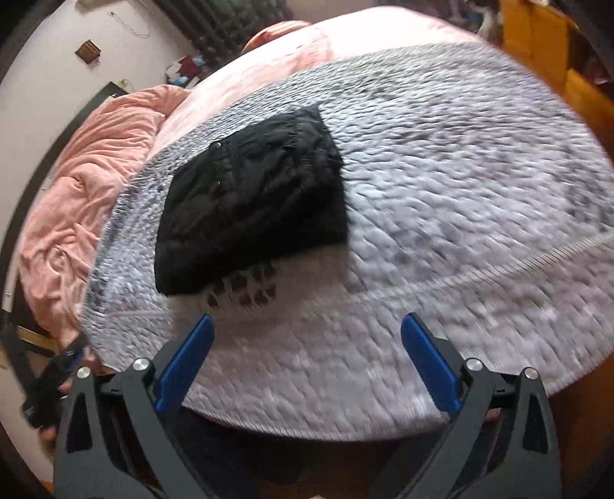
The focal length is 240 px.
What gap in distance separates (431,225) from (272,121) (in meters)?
0.263

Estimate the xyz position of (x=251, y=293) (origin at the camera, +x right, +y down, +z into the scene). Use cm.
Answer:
(-7.3, 5.3, 29.5)

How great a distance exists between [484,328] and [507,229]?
11.5cm

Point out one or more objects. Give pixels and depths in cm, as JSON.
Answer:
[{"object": "grey blanket", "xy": [461, 192], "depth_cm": 23.4}]

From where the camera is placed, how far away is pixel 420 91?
31.8 centimetres

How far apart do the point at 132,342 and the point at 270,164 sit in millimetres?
485

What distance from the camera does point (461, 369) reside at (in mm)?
66

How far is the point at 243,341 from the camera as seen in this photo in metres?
0.284

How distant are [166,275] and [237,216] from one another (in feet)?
0.505

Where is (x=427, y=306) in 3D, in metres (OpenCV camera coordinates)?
(0.119, 0.054, 0.209)

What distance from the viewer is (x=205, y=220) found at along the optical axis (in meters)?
0.283

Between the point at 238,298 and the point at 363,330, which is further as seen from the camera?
the point at 238,298

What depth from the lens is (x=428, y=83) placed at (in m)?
0.320

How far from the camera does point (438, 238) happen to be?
228 millimetres

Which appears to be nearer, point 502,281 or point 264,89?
point 502,281

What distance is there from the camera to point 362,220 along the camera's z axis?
0.897 ft

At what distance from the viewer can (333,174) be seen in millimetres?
275

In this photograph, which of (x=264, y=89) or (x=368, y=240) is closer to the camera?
(x=368, y=240)
